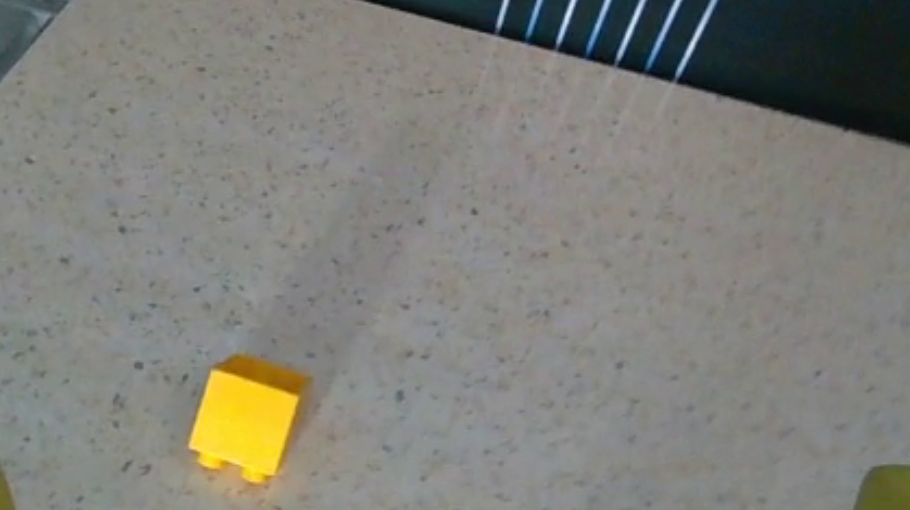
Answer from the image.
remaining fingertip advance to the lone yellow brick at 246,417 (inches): 6
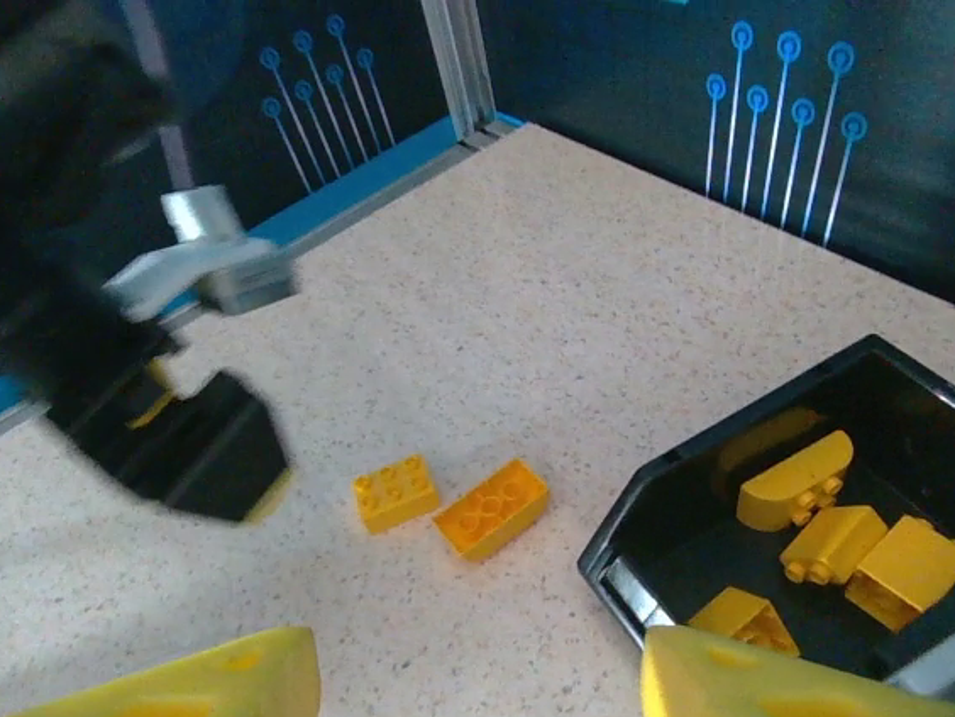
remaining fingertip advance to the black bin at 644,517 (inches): 8
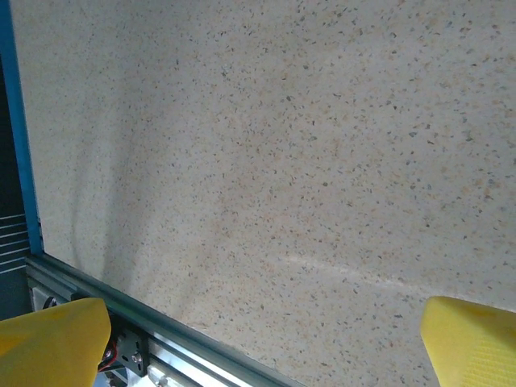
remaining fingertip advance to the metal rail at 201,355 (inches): 7
